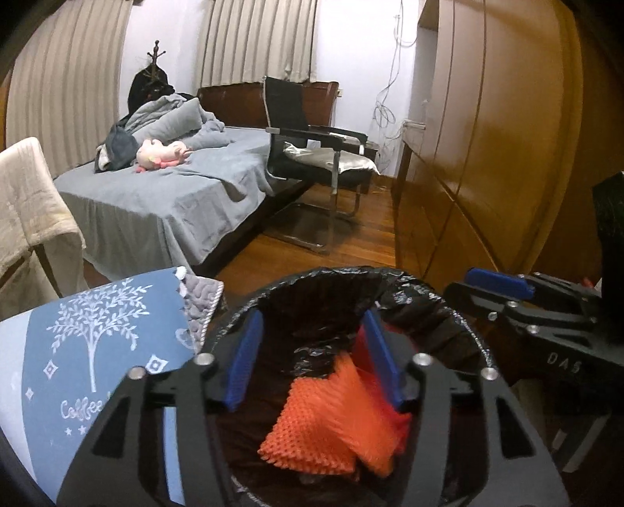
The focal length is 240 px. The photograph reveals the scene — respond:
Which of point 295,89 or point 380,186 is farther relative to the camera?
point 380,186

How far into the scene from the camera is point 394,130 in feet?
6.807

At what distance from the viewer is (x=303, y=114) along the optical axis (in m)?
1.345

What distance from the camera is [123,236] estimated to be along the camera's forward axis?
736 mm

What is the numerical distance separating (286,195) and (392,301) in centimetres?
143.9

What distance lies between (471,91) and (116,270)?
1595 mm

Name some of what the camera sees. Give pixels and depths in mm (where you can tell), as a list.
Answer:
- crinkled black plastic bag (410, 291): 311 mm
- orange foam-mesh sleeve (332, 425)
- white tree (91, 354)

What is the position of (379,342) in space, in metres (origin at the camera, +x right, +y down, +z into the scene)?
(0.028, 0.036, 0.094)

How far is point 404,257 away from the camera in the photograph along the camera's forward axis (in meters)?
1.150

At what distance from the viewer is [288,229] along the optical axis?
1469 millimetres

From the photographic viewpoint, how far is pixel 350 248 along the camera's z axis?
1.390m

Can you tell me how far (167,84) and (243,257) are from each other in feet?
8.552

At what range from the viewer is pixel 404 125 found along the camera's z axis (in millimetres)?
1984

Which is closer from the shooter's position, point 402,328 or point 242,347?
point 242,347

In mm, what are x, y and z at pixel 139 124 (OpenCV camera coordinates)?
(-1189, -900, 1128)

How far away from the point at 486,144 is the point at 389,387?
1.854 ft

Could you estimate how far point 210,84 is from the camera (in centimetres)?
215.3

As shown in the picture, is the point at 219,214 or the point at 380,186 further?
the point at 380,186
